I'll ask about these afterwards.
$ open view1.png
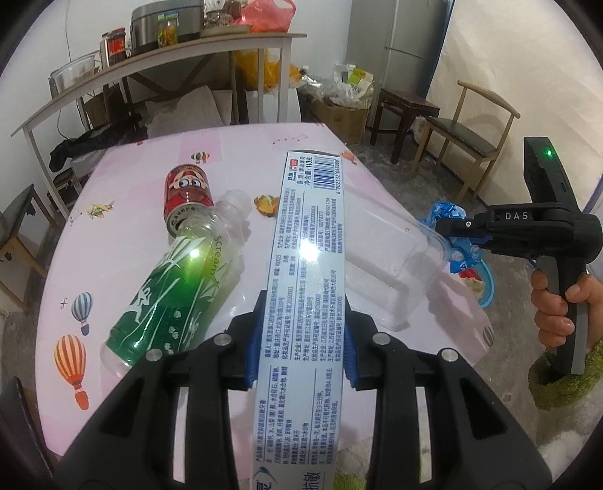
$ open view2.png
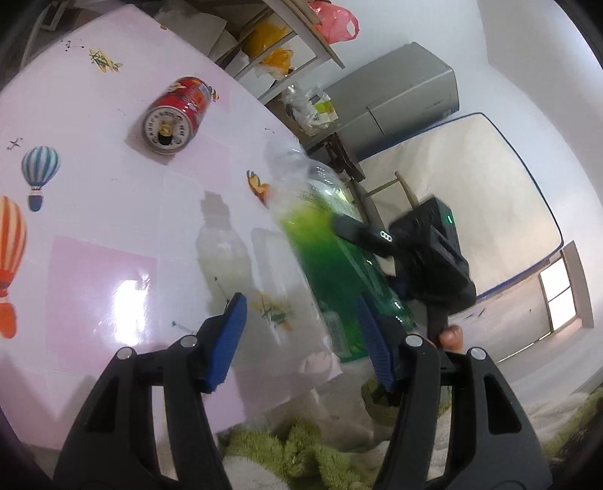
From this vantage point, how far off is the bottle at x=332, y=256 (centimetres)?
18.3 centimetres
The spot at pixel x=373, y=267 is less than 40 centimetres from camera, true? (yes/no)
yes
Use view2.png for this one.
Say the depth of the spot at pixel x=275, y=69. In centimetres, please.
134.7 centimetres
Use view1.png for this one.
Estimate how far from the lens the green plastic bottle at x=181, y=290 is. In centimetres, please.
16.0 centimetres
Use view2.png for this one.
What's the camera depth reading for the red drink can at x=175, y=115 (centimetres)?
16.9 centimetres
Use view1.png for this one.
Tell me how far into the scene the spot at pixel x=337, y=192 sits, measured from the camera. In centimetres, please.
12.3 centimetres
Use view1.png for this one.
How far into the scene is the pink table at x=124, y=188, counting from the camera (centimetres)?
33.8 centimetres
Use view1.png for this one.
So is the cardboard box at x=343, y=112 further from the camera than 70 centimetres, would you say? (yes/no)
yes
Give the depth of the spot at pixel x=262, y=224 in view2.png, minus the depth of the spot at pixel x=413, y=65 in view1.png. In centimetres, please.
-96.5 centimetres
